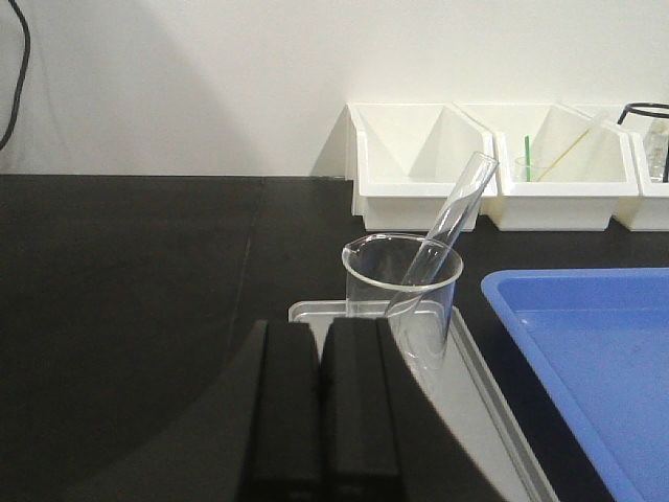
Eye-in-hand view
Depth reading at the surface at x=255, y=235?
(A) 59.3 centimetres
(B) 324.6 centimetres
(C) 104.6 centimetres
(D) 184.2 centimetres
Answer:
A
The surface at x=333, y=455 closer than 20 centimetres to the lens?
(A) Yes
(B) No
Answer:
A
From the surface at x=333, y=455, how far is the surface at x=439, y=289?
(A) 43.6 centimetres
(B) 24.7 centimetres
Answer:
B
Quick one: depth of the surface at x=544, y=205?
(A) 123.8 centimetres
(B) 59.9 centimetres
Answer:
B
